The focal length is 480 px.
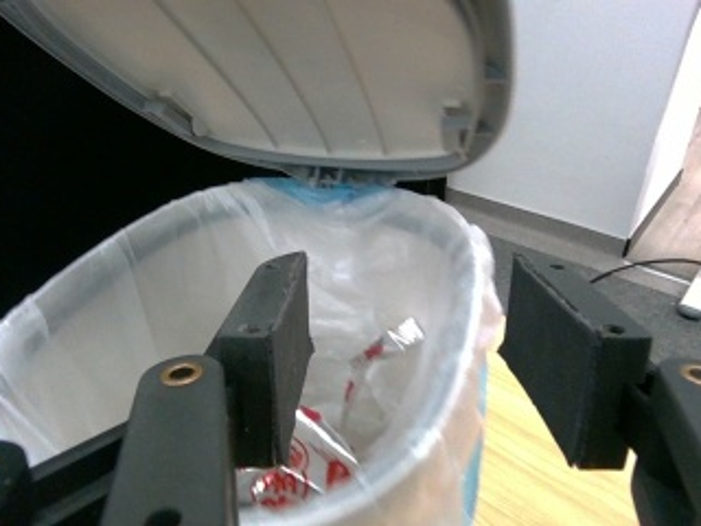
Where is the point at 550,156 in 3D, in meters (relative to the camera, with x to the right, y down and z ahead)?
(0.710, -0.375, 1.653)

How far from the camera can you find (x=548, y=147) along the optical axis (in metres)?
1.642

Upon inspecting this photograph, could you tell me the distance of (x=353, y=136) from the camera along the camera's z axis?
24.5 cm

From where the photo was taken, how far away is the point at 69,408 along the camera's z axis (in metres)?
0.215

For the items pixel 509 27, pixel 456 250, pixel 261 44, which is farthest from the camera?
pixel 456 250

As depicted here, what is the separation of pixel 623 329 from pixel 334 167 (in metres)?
0.222

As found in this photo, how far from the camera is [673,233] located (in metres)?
1.730

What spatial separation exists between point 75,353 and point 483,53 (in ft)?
0.699

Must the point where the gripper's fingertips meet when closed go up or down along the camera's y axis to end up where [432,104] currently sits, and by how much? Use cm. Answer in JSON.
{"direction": "up", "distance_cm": 7.2}

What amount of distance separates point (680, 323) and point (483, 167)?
0.861m

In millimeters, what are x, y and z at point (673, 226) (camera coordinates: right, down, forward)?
(1238, -138, 1767)

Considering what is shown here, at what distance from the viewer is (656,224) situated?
1786 millimetres

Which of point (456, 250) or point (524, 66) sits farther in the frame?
point (524, 66)

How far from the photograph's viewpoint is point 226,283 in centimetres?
30.0

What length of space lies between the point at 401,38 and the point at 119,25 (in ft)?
0.373

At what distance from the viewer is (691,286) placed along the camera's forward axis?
1431mm

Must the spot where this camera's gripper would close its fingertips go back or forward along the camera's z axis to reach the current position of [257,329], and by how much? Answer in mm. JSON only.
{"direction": "back", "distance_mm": 37}

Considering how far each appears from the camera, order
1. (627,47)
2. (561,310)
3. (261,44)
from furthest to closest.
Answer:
(627,47) > (261,44) > (561,310)

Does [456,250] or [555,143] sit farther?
[555,143]

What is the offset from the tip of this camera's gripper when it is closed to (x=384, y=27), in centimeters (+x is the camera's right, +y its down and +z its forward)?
(-0.1, -8.5, 4.6)

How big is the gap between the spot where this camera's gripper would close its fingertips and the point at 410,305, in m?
0.161

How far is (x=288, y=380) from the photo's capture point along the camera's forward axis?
82mm

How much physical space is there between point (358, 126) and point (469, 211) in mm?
1794

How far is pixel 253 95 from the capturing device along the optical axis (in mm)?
228

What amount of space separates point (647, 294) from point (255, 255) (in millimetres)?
1546

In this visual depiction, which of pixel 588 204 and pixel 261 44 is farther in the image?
pixel 588 204

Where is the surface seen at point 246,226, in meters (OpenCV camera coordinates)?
(-0.063, -0.022, 0.294)
